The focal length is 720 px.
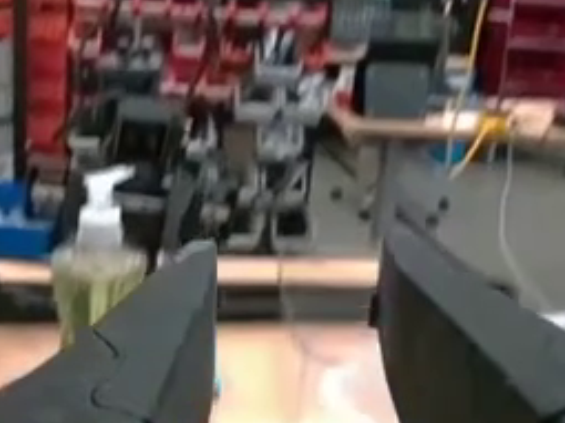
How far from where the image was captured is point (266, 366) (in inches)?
29.09

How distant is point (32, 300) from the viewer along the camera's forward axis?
77.0cm

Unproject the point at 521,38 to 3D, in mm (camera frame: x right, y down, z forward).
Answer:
(1659, -1214, 5033)

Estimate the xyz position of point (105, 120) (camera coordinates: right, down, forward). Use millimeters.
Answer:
(-157, -80, 615)

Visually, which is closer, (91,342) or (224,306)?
(91,342)

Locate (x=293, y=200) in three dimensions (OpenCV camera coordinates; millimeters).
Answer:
(32, -43, 2536)

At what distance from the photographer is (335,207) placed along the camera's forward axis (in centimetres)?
394.4

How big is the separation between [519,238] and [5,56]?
2.64m

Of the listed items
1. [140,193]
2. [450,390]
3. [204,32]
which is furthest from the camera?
[204,32]

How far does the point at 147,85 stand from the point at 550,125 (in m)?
2.25

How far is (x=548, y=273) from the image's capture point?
10.990 feet

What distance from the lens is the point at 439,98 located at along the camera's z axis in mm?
2691

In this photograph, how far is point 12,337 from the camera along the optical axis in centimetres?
74.0

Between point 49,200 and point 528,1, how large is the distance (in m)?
4.99

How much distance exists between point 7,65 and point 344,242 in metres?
1.72

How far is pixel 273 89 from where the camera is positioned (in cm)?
238.6

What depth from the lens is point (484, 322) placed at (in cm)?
8.0

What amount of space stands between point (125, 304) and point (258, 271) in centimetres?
85.8

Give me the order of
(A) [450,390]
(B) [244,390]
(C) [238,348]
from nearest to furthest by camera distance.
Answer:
1. (A) [450,390]
2. (B) [244,390]
3. (C) [238,348]

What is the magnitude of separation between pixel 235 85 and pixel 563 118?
122.3cm

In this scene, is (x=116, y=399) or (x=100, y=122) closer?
(x=116, y=399)

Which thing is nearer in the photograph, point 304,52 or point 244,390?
point 244,390

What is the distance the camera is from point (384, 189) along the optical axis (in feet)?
9.95
